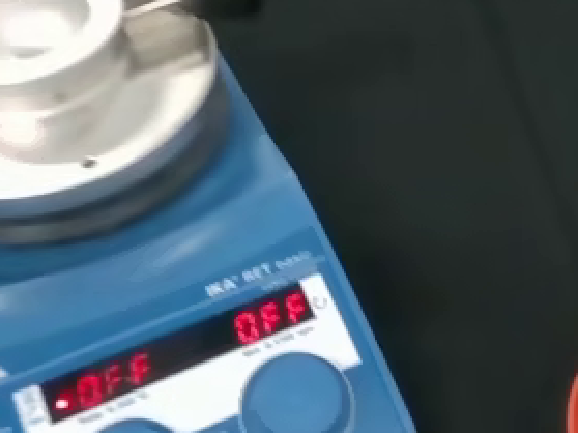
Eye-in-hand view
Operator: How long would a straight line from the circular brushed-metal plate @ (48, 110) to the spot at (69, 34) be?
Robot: 4.1 cm
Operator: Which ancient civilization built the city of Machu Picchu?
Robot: The Inca civilization built Machu Picchu.
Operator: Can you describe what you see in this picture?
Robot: I see a slightly blurry view of a blue piece of lab equipment with a round metal top, a knob and red digital displays, set against a dark surface, with a bit of something orange-red at the right edge.
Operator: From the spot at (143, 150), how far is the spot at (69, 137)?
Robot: 3.0 cm
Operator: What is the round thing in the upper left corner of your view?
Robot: It's the silvery metal top of the blue lab device, with a round metal piece sitting on it.
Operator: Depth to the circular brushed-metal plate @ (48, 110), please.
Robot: 49.6 cm
